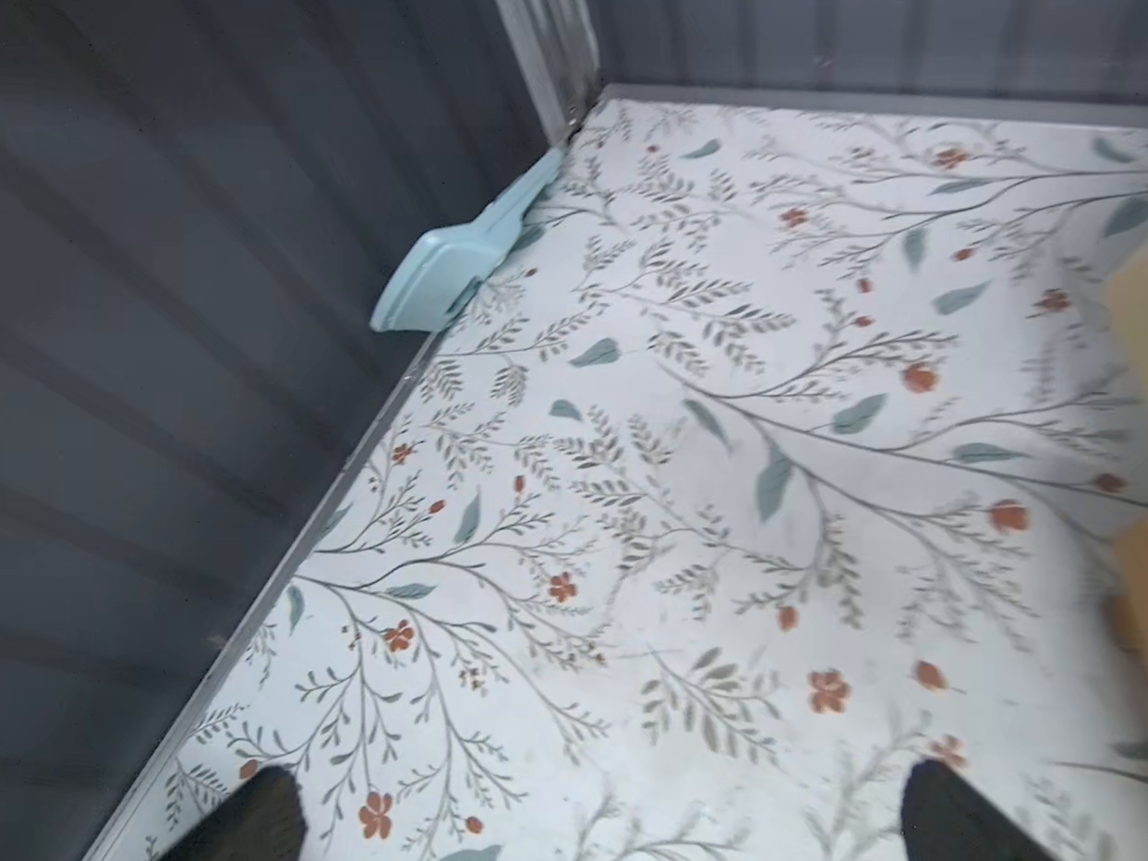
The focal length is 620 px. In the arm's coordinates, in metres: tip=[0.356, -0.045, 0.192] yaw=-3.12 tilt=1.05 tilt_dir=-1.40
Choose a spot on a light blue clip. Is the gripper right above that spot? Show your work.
Light blue clip: at (460, 273)
Spot straight below the gripper: (713, 833)
Error right in the picture ≈ -0.129 m
Error up in the picture ≈ 0.290 m
Picture right, in the arm's axes = (cos(yaw), sin(yaw)) = (cos(-3.12), sin(-3.12)) = (-1.000, -0.022)
Picture up, in the arm's axes = (-sin(yaw), cos(yaw)) = (0.022, -1.000)
Move = error right × picture right + error up × picture up = -0.129 × (-1.000, -0.022) + 0.290 × (0.022, -1.000) = (0.135, -0.287) m
Target = tip + move = (0.356, -0.045) + (0.135, -0.287) = (0.491, -0.332) m
Length of the move = √(0.135² + (-0.287)²) = 0.317 m
Lined up (within 0.02 m)? 0.317 ≥ 0.02, so no
